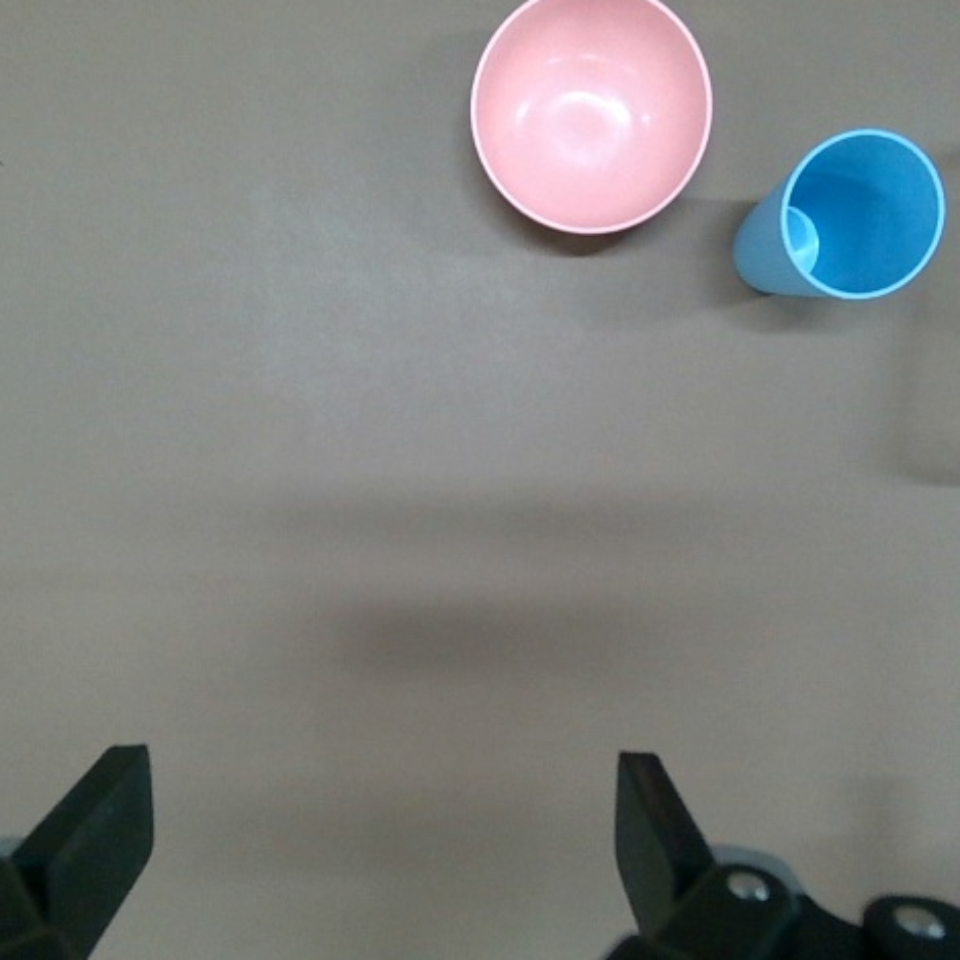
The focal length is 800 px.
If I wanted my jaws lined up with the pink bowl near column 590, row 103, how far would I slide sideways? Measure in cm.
About 10.2 centimetres right.

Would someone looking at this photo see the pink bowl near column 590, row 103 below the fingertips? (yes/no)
No.

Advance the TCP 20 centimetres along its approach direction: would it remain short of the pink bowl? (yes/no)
Yes.

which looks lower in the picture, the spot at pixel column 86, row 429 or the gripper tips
In the picture, the gripper tips appear lower than the spot at pixel column 86, row 429.

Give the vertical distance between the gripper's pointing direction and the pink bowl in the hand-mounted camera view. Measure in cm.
Offset is 24.8 centimetres up.

